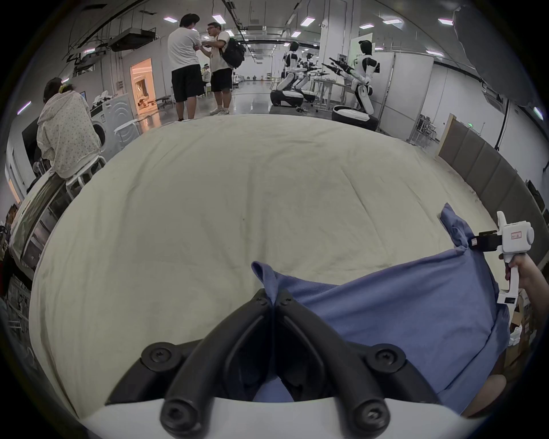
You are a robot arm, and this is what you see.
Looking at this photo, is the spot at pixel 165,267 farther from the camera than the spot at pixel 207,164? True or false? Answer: false
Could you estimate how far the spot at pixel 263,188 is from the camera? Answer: 27.8 cm
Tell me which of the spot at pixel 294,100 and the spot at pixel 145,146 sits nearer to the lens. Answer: the spot at pixel 145,146
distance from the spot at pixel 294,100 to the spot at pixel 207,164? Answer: 355.4 cm
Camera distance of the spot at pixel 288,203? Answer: 25.6 cm
